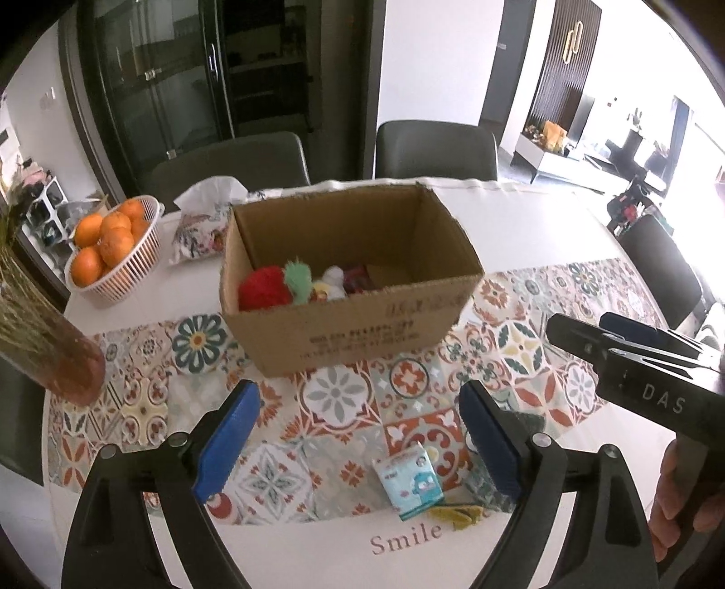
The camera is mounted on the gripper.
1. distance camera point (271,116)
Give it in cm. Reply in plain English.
243.2 centimetres from the camera.
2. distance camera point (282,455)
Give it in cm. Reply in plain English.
27.7 centimetres from the camera.
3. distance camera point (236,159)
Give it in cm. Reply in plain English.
48.7 centimetres from the camera.
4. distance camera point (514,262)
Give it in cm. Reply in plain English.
45.7 centimetres from the camera.
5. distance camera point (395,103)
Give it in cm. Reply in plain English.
108.1 centimetres from the camera.
